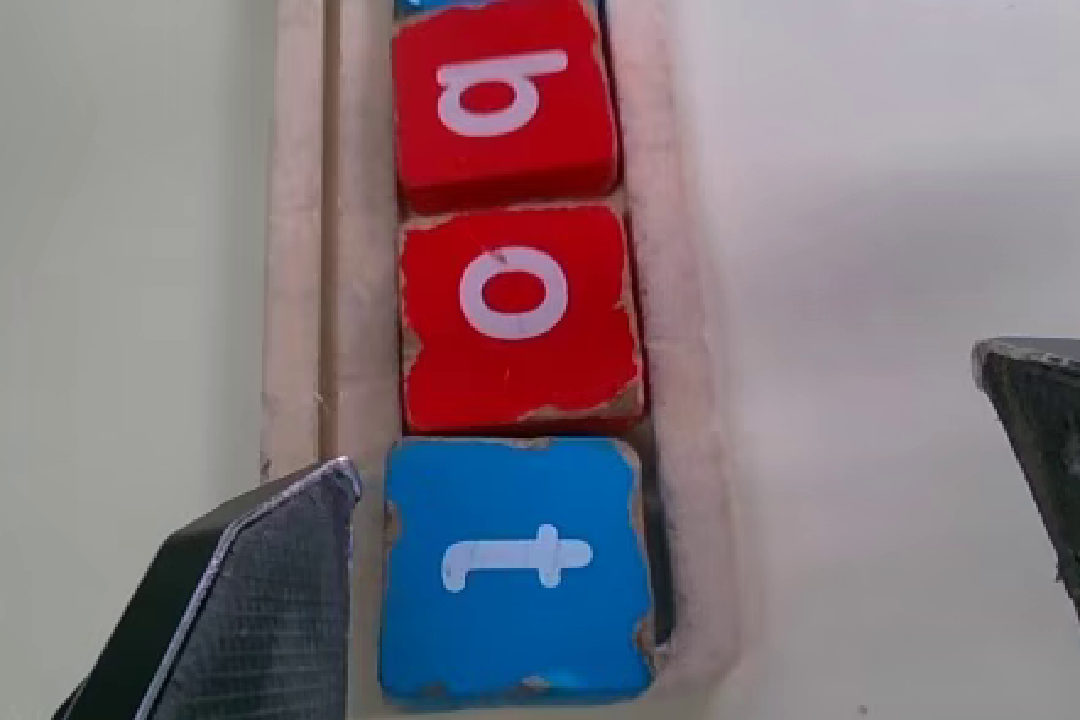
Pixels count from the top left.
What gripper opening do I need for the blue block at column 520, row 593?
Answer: ~1.2in.
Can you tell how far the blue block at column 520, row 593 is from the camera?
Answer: ~4.4in.
